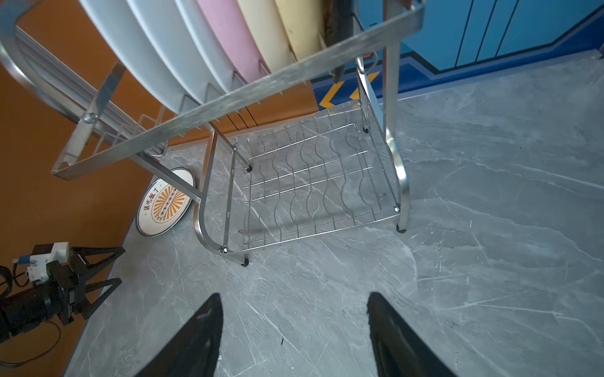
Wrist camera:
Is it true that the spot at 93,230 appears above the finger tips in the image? Yes.
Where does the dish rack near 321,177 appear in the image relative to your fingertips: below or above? Above.
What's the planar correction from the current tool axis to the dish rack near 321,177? 0.066 meters right, 0.118 meters down.
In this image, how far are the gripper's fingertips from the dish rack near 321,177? 0.393 meters.
